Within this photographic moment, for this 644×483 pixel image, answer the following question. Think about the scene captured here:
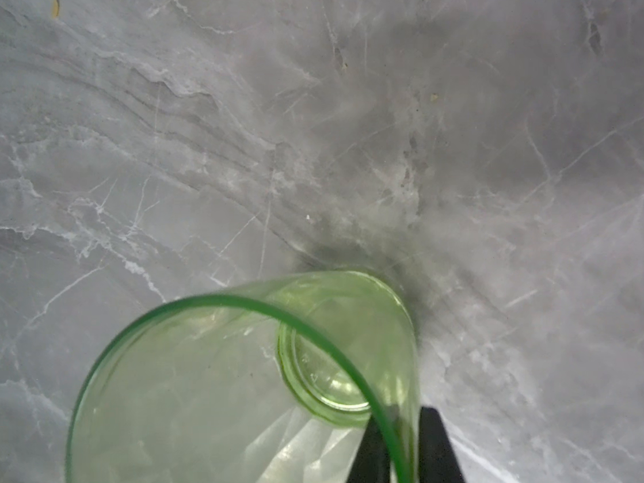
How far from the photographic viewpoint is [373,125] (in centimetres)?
16.7

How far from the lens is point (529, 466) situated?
15.6cm

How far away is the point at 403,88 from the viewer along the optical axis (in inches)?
6.32

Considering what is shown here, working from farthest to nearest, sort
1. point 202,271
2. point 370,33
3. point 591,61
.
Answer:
1. point 202,271
2. point 370,33
3. point 591,61

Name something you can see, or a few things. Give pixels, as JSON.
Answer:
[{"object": "green glass", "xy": [243, 412]}]

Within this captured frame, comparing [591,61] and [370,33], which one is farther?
[370,33]

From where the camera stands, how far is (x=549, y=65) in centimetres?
13.7

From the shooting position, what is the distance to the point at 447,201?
158 mm

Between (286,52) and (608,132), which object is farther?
(286,52)

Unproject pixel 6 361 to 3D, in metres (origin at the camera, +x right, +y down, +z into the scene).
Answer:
(-0.165, 0.058, 0.255)

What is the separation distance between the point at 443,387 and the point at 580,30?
15.1 cm

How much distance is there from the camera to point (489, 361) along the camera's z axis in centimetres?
15.8

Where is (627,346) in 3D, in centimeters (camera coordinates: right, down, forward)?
(12.1, 4.0, 13.7)

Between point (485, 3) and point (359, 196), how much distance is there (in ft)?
0.31

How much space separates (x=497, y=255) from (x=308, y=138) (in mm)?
97

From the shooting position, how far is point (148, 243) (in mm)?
215

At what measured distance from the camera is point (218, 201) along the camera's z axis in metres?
0.20

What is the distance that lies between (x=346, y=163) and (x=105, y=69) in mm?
136
